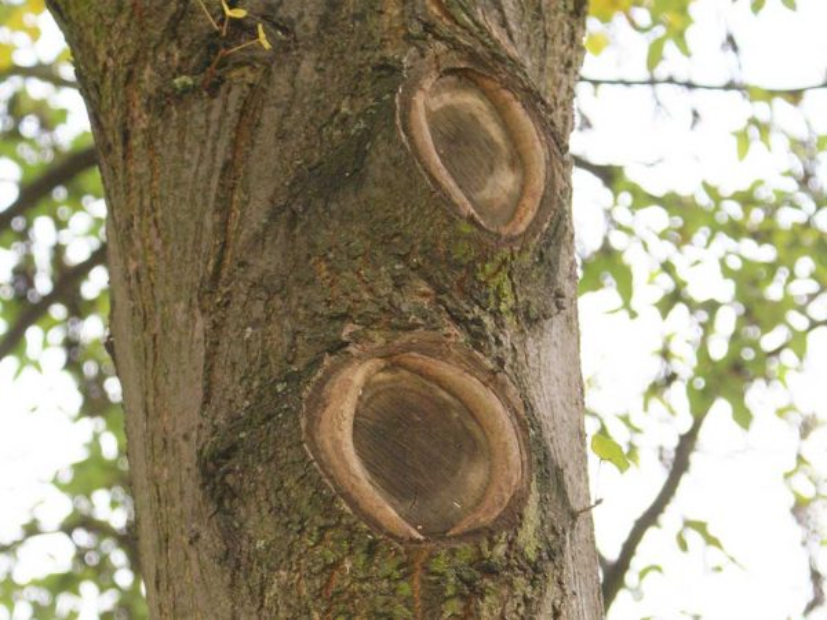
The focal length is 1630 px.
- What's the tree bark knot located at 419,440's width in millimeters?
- ~170 mm.
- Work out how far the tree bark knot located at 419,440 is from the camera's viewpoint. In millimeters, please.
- ~1165 mm.
